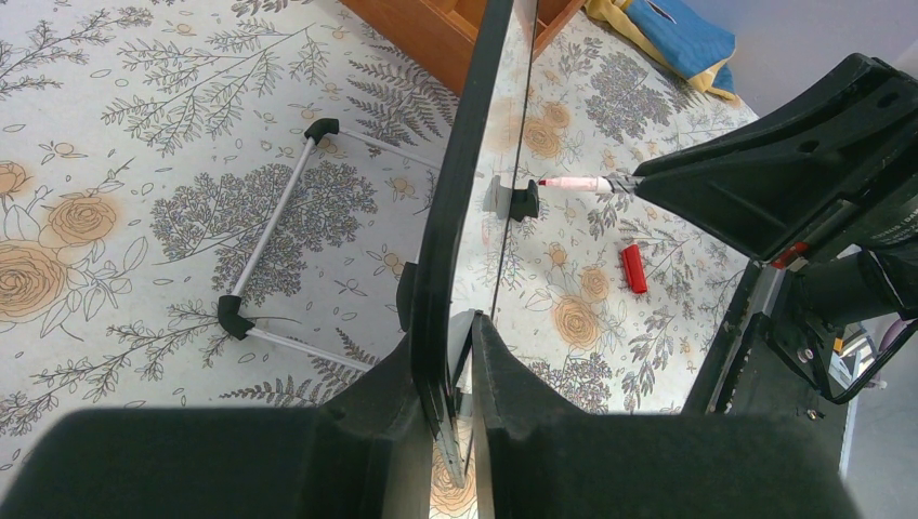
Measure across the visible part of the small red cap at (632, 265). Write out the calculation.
Actual span ~ 4.0 cm
Edges: (628, 246), (639, 293)
Span in the image = sqrt((639 - 628)**2 + (293 - 246)**2) = 48 px
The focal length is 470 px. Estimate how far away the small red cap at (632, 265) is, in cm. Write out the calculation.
Depth = focal length * actual span / span in the image = 470 * 4.0 / 48 = 39.2 cm
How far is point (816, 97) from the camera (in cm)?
23.9
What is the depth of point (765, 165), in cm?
23.1
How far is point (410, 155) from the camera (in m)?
0.340
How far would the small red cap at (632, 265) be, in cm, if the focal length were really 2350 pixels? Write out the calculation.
Depth = focal length * actual span / span in the image = 2350 * 4.0 / 48 = 195.8 cm
